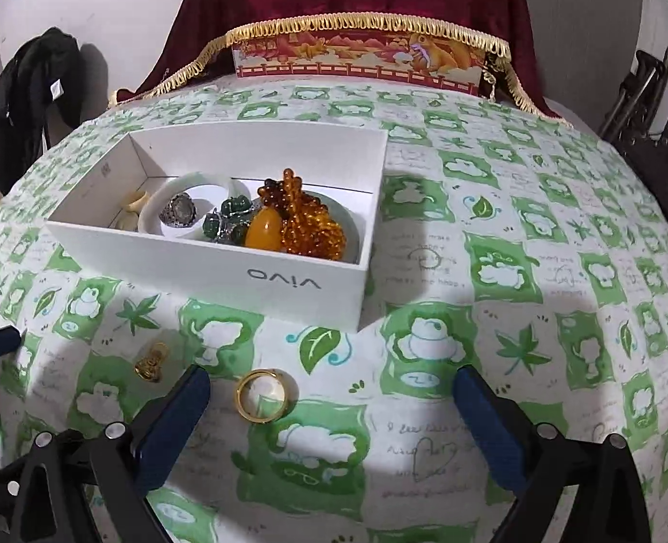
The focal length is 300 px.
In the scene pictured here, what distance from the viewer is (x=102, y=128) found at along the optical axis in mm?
307

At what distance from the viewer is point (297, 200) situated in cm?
11.1

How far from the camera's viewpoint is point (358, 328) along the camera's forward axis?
12.1cm

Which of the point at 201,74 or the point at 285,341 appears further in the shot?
the point at 201,74

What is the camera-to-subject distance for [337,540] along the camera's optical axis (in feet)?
0.229

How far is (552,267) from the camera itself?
142mm

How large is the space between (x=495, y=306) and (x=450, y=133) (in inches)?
7.35

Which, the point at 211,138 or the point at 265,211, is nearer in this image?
the point at 265,211

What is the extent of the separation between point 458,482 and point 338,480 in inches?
1.76

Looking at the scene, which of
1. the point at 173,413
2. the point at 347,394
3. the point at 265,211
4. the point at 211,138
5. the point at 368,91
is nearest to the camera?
the point at 173,413

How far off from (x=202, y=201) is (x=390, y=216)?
0.117m

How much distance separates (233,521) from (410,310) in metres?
0.113

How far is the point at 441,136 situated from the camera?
0.233 m

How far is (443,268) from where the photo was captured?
14.1 centimetres

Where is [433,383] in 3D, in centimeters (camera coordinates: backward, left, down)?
(-10.6, -3.9, 4.4)

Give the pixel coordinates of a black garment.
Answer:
(29, 100)

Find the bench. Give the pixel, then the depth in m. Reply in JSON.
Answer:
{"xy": [549, 270], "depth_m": 0.140}

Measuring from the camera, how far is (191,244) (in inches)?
3.71

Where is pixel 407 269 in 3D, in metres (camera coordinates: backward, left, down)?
(-0.141, -0.036, -0.001)
